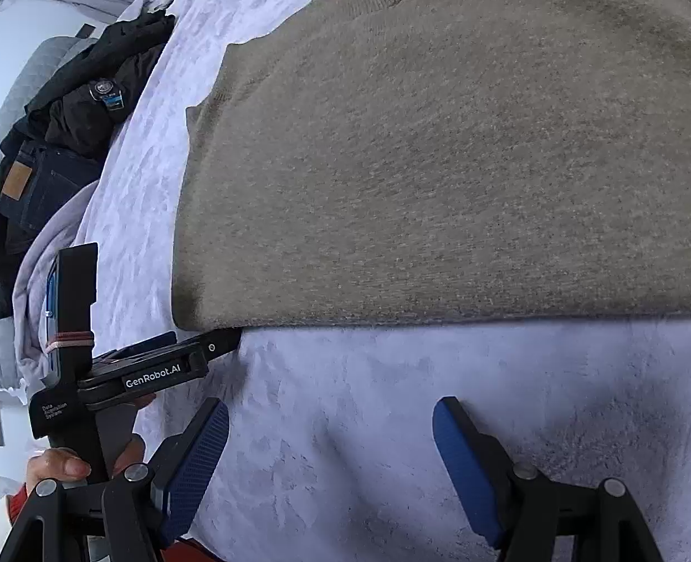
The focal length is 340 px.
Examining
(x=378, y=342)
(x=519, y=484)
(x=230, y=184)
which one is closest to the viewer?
(x=519, y=484)

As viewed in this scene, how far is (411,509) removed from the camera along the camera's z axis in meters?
0.108

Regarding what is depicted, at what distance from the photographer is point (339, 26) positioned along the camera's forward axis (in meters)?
0.183

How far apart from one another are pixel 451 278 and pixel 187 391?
0.205 meters

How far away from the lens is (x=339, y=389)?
140 mm

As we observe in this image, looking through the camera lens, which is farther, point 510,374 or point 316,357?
point 316,357

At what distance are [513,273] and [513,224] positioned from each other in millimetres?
17

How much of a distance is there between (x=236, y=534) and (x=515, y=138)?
25.7cm

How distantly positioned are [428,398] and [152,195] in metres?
0.380

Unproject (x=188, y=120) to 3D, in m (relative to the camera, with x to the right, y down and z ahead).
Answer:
(-0.157, -0.170, 0.296)

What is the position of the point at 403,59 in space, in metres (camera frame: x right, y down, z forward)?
(0.030, -0.112, 0.144)

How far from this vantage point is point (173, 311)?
0.764 feet

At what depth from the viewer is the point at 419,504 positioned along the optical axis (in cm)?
10.7

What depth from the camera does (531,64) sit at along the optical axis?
0.103 metres

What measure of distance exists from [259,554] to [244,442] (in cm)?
7.4

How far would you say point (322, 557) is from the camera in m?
0.125

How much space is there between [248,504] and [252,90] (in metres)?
0.297

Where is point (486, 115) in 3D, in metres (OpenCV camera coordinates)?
(0.054, -0.065, 0.112)

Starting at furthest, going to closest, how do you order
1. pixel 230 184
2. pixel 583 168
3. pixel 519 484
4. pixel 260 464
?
pixel 230 184 > pixel 260 464 > pixel 583 168 > pixel 519 484

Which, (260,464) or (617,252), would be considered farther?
(260,464)

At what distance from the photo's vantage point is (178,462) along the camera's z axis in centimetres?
7.1

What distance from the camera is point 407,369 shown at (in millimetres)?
124
